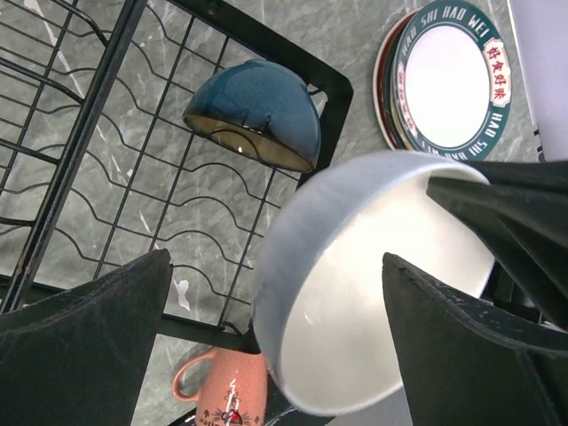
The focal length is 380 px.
- Which one is deeper in the image, the small glossy teal bowl @ (250, 110) or the mug @ (229, 398)?
- The mug
- Teleop here, how wide is the small glossy teal bowl @ (250, 110) so I can set the jaws?
- 0.102m
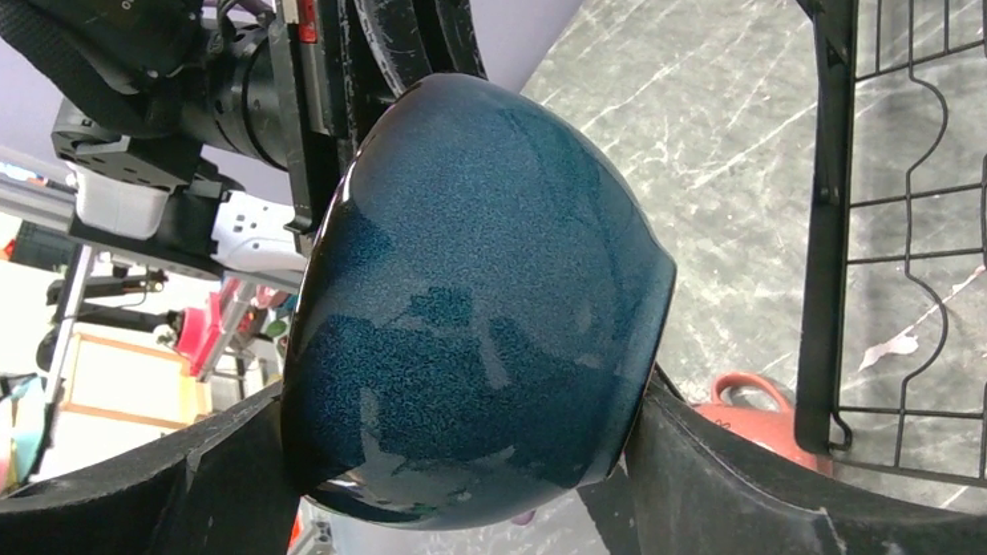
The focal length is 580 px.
- Teleop here, how wide is the dark blue bowl @ (485, 299) so I can set the jaws?
- 0.072m
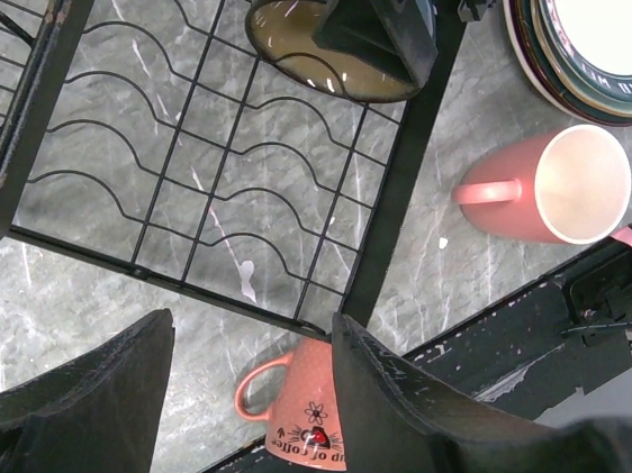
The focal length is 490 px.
- Teleop here, how wide is the mug @ (522, 200) so I can set the jaws?
- 0.078m
